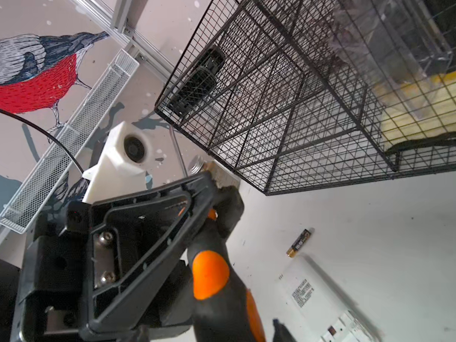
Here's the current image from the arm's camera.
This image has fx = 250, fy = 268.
Input: Would swinging the camera left bring the battery at (304, 237) closer to the middle of the image?
Output: no
Input: If you stood where the camera is, facing the same way, which way, left or right, would you turn your head to look straight at the battery at (304, 237)?
Output: right
